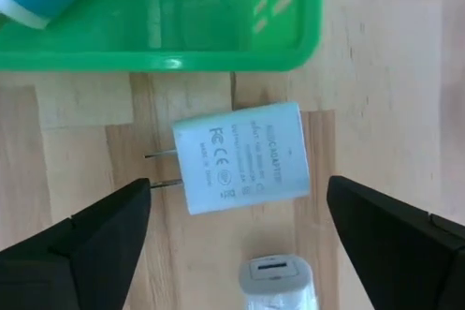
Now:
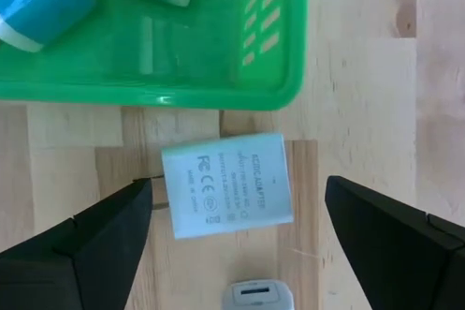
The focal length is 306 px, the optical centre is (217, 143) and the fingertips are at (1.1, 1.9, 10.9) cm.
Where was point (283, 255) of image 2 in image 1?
[300, 229]
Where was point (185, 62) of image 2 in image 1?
[194, 32]
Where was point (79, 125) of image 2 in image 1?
[89, 104]
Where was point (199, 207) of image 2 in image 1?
[213, 181]
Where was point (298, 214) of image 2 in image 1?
[315, 187]
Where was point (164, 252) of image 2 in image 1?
[179, 229]
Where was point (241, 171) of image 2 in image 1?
[255, 142]
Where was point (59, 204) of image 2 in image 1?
[74, 187]
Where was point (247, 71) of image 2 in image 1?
[259, 38]
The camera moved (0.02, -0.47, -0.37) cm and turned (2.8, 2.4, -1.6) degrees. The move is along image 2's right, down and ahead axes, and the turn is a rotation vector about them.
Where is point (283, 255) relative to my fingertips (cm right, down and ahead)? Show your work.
In image 1: (300, 229)
Lens distortion: small
With the camera's turn undone = (300, 229) rotated by (-2.8, -2.4, 1.6) degrees = (285, 247)
Shift in y = 247 - 255 = -8 px, too small to triangulate
Estimated depth ≈ 13.9 cm
Right of the camera = (x - centre x) × depth / focal length = (283 - 217) × 13.9 / 306 = 3.0 cm
Down from the camera = (y - centre y) × depth / focal length = (255 - 143) × 13.9 / 306 = 5.1 cm
Offset = (right, down, depth) - fingertips = (3.0, 5.1, 13.9) - (1.1, 1.9, 10.9) = (1.9, 3.2, 3.0) cm
Would closing now pinch that exact spot? no
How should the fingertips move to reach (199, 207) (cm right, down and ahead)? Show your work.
In image 1: (213, 181)
Lens distortion: small
With the camera's turn undone = (213, 181) rotated by (-2.8, -2.4, 1.6) degrees = (199, 196)
Shift in y = 196 - 207 = -11 px
Pixels from centre = 196 - 143 = 53 px
Depth = (focal length × move down - pixels from centre × move ahead) / shift = (306 × (-0.47) - 53 × (-0.37)) / (-11) = (-143.82 - (-19.61)) / (-11) = -124.21 / (-11) = 11.3 cm
Right of the camera = (x - centre x) × depth / focal length = (199 - 217) × 11.3 / 306 = -0.7 cm
Down from the camera = (y - centre y) × depth / focal length = (207 - 143) × 11.3 / 306 = 2.4 cm
Offset = (right, down, depth) - fingertips = (-0.7, 2.4, 11.3) - (1.1, 1.9, 10.9) = (-1.8, 0.5, 0.4) cm
Would closing now pinch that exact spot? yes
